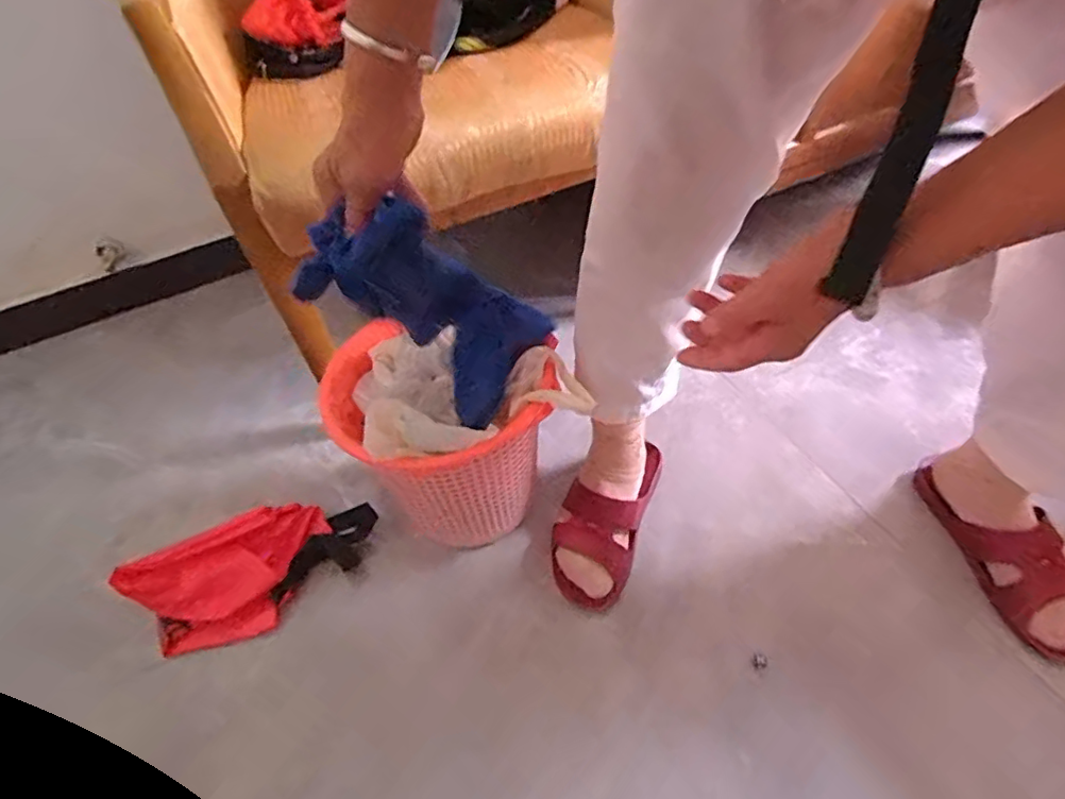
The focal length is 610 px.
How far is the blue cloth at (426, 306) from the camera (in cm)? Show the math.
Endpoints: (308, 230), (507, 384)
Real size ≈ 23.7 cm
Apparent size = √((507 − 308)² + (384 − 230)²) = 252 px
Depth = focal length × real size / apparent size = 610 × 23.7 / 252 = 57.4 cm
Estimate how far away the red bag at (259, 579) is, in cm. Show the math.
Endpoints: (148, 610), (377, 513)
Real size ≈ 30.8 cm
Apparent size = √((377 − 148)² + (610 − 513)²) = 249 px
Depth = focal length × real size / apparent size = 610 × 30.8 / 249 = 75.5 cm
